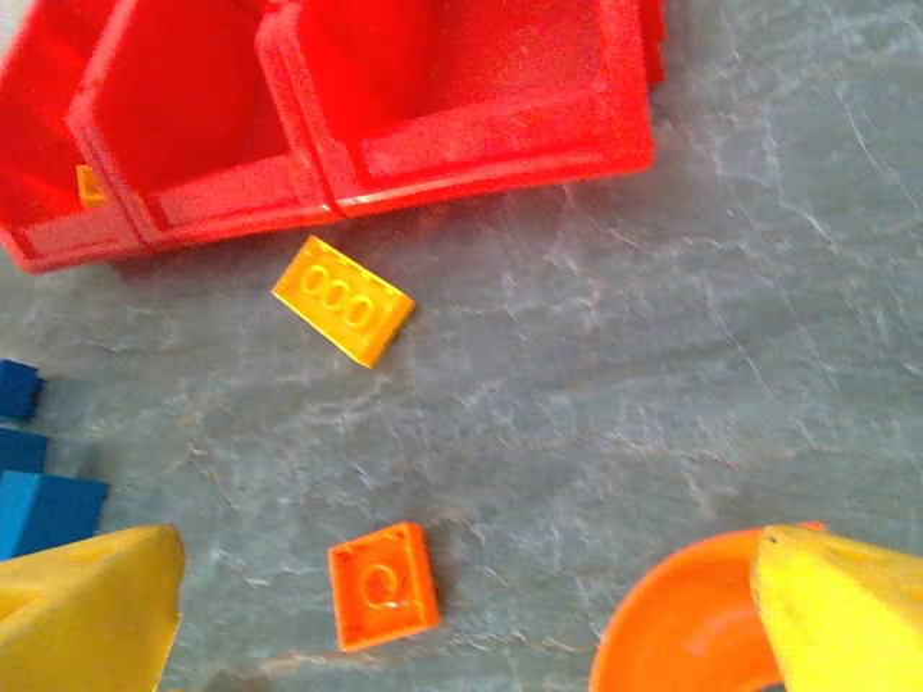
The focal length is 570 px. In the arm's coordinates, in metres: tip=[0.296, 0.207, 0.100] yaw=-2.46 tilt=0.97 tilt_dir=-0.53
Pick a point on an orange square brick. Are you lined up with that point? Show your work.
Orange square brick: at (380, 570)
Spot straight below the gripper: (605, 570)
Gap right in the image ≈ -0.071 m
Gap up in the image ≈ 0.003 m
Image right, in the arm's axes = (cos(yaw), sin(yaw)) = (cos(-2.46), sin(-2.46)) = (-0.777, -0.630)
Image up, in the arm's axes = (-sin(yaw), cos(yaw)) = (0.630, -0.777)
Move = gap right × image right + gap up × image up = -0.071 × (-0.777, -0.630) + 0.003 × (0.630, -0.777) = (0.057, 0.042) m
New position = tip + move = (0.296, 0.207) + (0.057, 0.042) = (0.353, 0.249) m
Length of the move = √(0.057² + 0.042²) = 0.071 m
Lined up (within 0.02 m)? 0.071 ≥ 0.02, so no
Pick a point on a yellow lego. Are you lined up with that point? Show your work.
Yellow lego: at (338, 296)
Spot straight below the gripper: (605, 570)
Gap right in the image ≈ -0.097 m
Gap up in the image ≈ 0.109 m
Image right, in the arm's axes = (cos(yaw), sin(yaw)) = (cos(-2.46), sin(-2.46)) = (-0.777, -0.630)
Image up, in the arm's axes = (-sin(yaw), cos(yaw)) = (0.630, -0.777)
Move = gap right × image right + gap up × image up = -0.097 × (-0.777, -0.630) + 0.109 × (0.630, -0.777) = (0.144, -0.024) m
New position = tip + move = (0.296, 0.207) + (0.144, -0.024) = (0.440, 0.183) m
Length of the move = √(0.144² + (-0.024)²) = 0.146 m
Lined up (within 0.02 m)? 0.146 ≥ 0.02, so no
